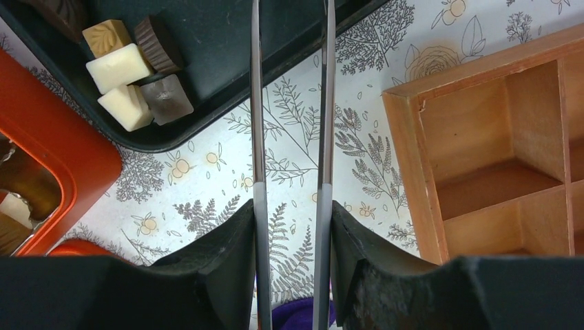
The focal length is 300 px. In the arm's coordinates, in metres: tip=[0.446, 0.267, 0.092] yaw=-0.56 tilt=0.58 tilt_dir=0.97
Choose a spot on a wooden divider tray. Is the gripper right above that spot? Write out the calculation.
Wooden divider tray: pixel (485, 118)
Going straight down, the gripper lands at: (291, 160)
Offset right in the picture ≈ 0.145 m
Offset up in the picture ≈ 0.032 m
Picture right, in the arm's axes = (cos(yaw), sin(yaw)) = (cos(-0.56), sin(-0.56)) = (0.847, -0.531)
Picture up, in the arm's axes = (-sin(yaw), cos(yaw)) = (0.531, 0.847)
Move = offset right × picture right + offset up × picture up = 0.145 × (0.847, -0.531) + 0.032 × (0.531, 0.847) = (0.140, -0.050) m
Target = tip + move = (0.446, 0.267) + (0.140, -0.050) = (0.586, 0.217) m
Length of the move = √(0.140² + (-0.050)²) = 0.149 m
Lined up (within 0.02 m)? 0.149 ≥ 0.02, so no
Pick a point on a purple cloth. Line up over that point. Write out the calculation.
Purple cloth: pixel (290, 314)
Going straight down, the gripper lands at: (291, 160)
Offset right in the picture ≈ -0.002 m
Offset up in the picture ≈ -0.144 m
Picture right, in the arm's axes = (cos(yaw), sin(yaw)) = (cos(-0.56), sin(-0.56)) = (0.847, -0.531)
Picture up, in the arm's axes = (-sin(yaw), cos(yaw)) = (0.531, 0.847)
Move = offset right × picture right + offset up × picture up = -0.002 × (0.847, -0.531) + (-0.144) × (0.531, 0.847) = (-0.078, -0.121) m
Target = tip + move = (0.446, 0.267) + (-0.078, -0.121) = (0.368, 0.146) m
Length of the move = √((-0.078)² + (-0.121)²) = 0.144 m
Lined up to begin with (within 0.02 m)? 0.144 ≥ 0.02, so no
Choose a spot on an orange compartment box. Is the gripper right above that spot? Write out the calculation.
Orange compartment box: pixel (43, 126)
Going straight down, the gripper lands at: (291, 160)
Offset right in the picture ≈ -0.153 m
Offset up in the picture ≈ 0.034 m
Picture right, in the arm's axes = (cos(yaw), sin(yaw)) = (cos(-0.56), sin(-0.56)) = (0.847, -0.531)
Picture up, in the arm's axes = (-sin(yaw), cos(yaw)) = (0.531, 0.847)
Move = offset right × picture right + offset up × picture up = -0.153 × (0.847, -0.531) + 0.034 × (0.531, 0.847) = (-0.112, 0.110) m
Target = tip + move = (0.446, 0.267) + (-0.112, 0.110) = (0.334, 0.377) m
Length of the move = √((-0.112)² + 0.110²) = 0.157 m
Lined up (within 0.02 m)? 0.157 ≥ 0.02, so no
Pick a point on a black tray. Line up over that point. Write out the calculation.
Black tray: pixel (209, 24)
Going straight down, the gripper lands at: (291, 160)
Offset right in the picture ≈ -0.054 m
Offset up in the picture ≈ 0.096 m
Picture right, in the arm's axes = (cos(yaw), sin(yaw)) = (cos(-0.56), sin(-0.56)) = (0.847, -0.531)
Picture up, in the arm's axes = (-sin(yaw), cos(yaw)) = (0.531, 0.847)
Move = offset right × picture right + offset up × picture up = -0.054 × (0.847, -0.531) + 0.096 × (0.531, 0.847) = (0.005, 0.110) m
Target = tip + move = (0.446, 0.267) + (0.005, 0.110) = (0.451, 0.377) m
Length of the move = √(0.005² + 0.110²) = 0.110 m
Lined up to begin with (within 0.02 m)? 0.110 ≥ 0.02, so no
